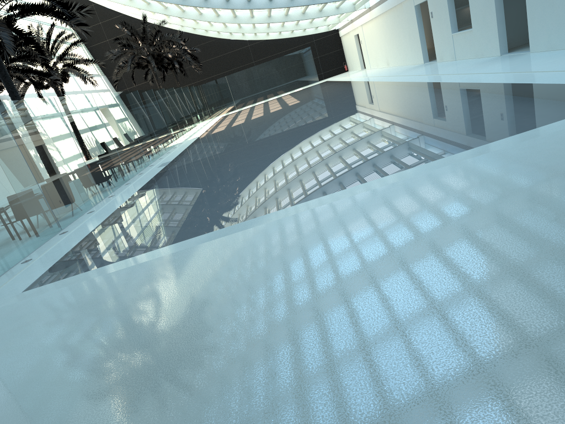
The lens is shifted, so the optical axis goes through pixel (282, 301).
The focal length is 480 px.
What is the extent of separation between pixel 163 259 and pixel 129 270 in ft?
1.37

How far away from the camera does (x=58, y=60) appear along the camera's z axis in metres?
22.6

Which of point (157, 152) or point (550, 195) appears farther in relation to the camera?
point (157, 152)

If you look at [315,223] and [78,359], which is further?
[315,223]

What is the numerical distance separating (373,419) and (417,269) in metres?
1.52

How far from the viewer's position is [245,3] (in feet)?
70.3

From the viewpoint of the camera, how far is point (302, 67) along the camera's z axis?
38.3m

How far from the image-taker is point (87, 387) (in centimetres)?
335

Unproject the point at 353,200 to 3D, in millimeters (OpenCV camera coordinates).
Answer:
(803, -1148, 5448)

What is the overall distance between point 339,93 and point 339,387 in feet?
69.8

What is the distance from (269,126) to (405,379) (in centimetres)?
1676

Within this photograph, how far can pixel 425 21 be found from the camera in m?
31.5

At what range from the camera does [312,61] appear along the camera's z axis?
3817 cm

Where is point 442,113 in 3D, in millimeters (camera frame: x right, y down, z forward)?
(2959, -3471, 8881)

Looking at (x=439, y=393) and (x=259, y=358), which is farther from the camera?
(x=259, y=358)

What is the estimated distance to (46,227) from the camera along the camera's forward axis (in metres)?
9.66

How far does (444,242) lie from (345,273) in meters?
0.78

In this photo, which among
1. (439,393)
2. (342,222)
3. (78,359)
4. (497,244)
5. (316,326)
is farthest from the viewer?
(342,222)

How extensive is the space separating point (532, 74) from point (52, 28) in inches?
781

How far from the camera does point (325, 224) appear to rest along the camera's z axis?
16.3 feet

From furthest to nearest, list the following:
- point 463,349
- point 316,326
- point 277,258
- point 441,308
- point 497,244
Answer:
point 277,258, point 497,244, point 316,326, point 441,308, point 463,349

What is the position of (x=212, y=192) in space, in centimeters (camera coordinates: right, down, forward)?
(-130, -203, 897)

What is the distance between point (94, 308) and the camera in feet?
15.9
